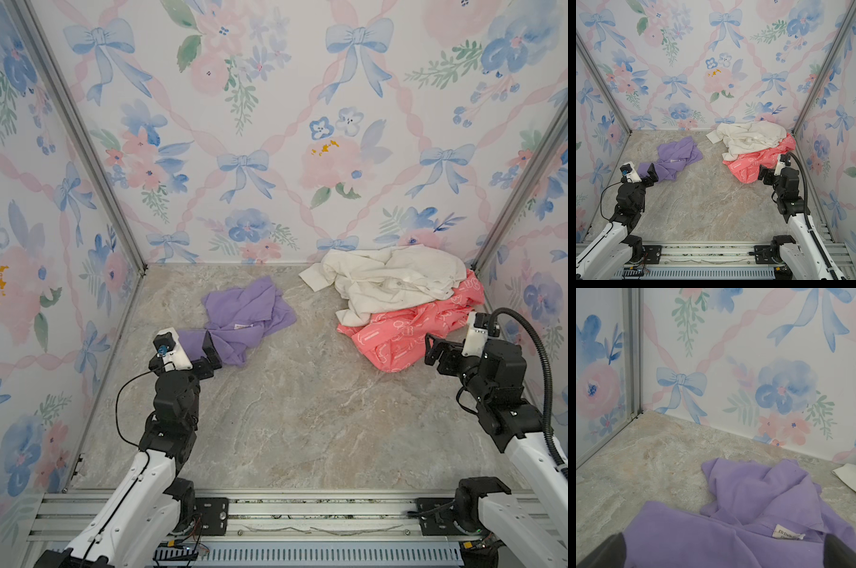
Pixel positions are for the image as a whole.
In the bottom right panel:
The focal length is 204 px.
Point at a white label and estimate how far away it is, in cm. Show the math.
Position in the image: (788, 532)
Edge pixels: (774, 530), (799, 540)
Size in the image = sqrt((799 - 774)^2 + (540 - 530)^2) = 27 px
Physical size: about 3.8 cm
Distance from the camera = focal length * physical size / size in the image = 204 * 3.8 / 27 = 28.7 cm
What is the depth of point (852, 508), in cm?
43.0
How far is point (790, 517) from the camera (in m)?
0.302
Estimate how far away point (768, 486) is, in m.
0.371
